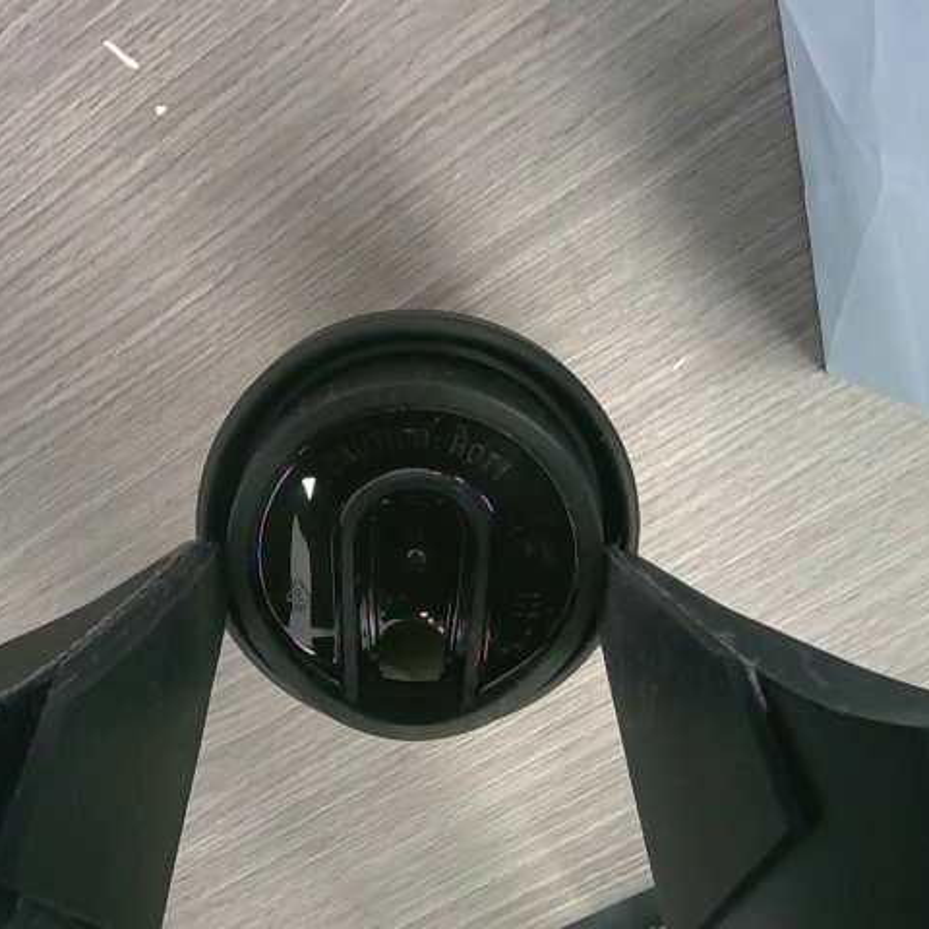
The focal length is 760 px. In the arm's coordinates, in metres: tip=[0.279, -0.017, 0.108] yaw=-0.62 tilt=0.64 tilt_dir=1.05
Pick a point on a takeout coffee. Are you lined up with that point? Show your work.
Takeout coffee: at (417, 436)
Spot straight below the gripper: (410, 561)
Gap right in the image ~ 0.002 m
Gap up in the image ~ 0.028 m
Image right, in the arm's axes = (cos(yaw), sin(yaw)) = (cos(-0.62), sin(-0.62)) = (0.814, -0.581)
Image up, in the arm's axes = (-sin(yaw), cos(yaw)) = (0.581, 0.814)
Move = gap right * image right + gap up * image up = 0.002 * (0.814, -0.581) + 0.028 * (0.581, 0.814) = (0.018, 0.022) m
Goal = tip + move = (0.279, -0.017) + (0.018, 0.022) = (0.297, 0.005) m
Distance to move = sqrt(0.018**2 + 0.022**2) = 0.028 m
Lined up (within 0.02 m)? 0.028 >= 0.02, so no
